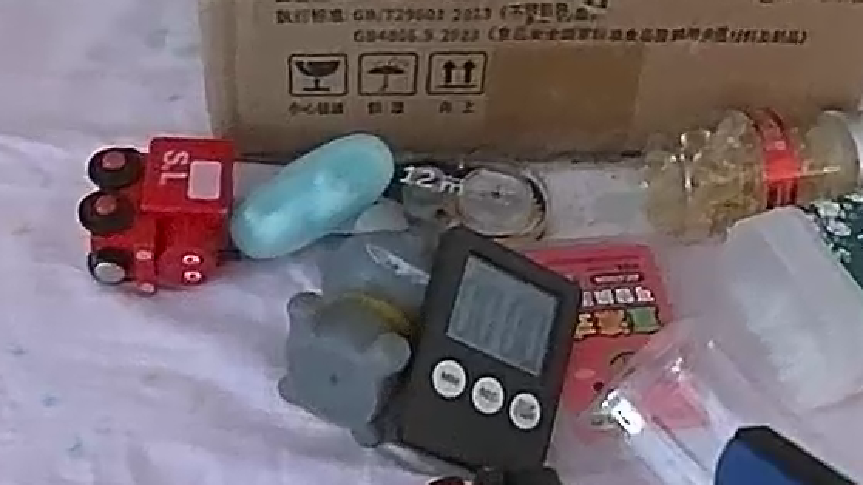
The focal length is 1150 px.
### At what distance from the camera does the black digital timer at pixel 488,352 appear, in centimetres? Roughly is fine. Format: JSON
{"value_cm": 33}

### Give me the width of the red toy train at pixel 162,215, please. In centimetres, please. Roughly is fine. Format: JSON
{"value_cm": 5}

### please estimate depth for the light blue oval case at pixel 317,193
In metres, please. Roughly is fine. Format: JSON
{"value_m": 0.36}

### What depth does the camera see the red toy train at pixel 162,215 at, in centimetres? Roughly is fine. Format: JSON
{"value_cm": 37}

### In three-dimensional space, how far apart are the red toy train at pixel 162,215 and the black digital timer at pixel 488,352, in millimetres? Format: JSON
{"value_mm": 115}

